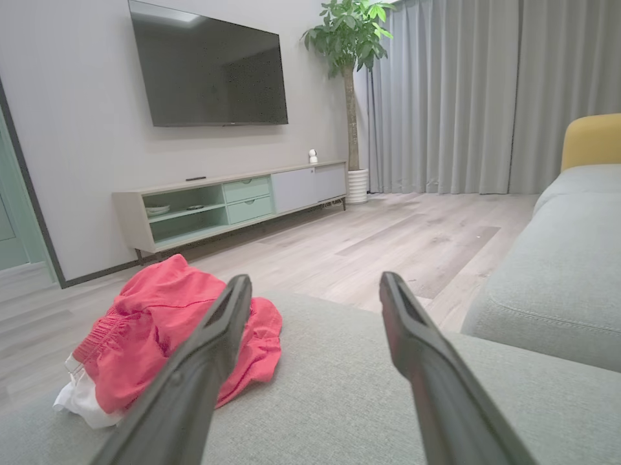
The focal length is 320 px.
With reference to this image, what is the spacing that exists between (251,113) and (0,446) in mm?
2671

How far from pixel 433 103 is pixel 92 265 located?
11.659 ft

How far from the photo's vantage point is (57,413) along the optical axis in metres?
0.339

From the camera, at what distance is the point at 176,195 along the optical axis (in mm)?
2145

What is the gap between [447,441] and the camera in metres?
0.058

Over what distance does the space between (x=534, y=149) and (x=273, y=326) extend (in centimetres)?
357.9

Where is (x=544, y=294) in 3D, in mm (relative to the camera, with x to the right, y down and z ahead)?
(391, 104, 517)

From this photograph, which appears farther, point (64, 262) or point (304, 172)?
point (304, 172)

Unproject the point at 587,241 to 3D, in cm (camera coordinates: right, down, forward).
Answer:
(61.4, 1.8, 69.0)

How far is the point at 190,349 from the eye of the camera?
74 millimetres

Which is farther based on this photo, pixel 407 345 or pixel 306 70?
pixel 306 70

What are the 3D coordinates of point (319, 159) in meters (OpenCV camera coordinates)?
(0.093, -0.781, 3.519)

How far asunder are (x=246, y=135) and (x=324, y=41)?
130.1 centimetres

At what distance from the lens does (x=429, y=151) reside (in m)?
3.724

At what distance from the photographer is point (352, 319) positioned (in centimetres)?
46.9

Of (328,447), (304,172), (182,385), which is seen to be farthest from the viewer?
(304,172)

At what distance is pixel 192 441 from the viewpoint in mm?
61

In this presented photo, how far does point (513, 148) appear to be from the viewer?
3204 mm

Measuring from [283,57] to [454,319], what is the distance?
9.170 feet

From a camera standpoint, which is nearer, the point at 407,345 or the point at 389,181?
the point at 407,345

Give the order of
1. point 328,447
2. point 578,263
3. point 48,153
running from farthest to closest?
point 48,153
point 578,263
point 328,447

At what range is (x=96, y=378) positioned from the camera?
0.298 metres

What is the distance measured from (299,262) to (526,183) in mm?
2672
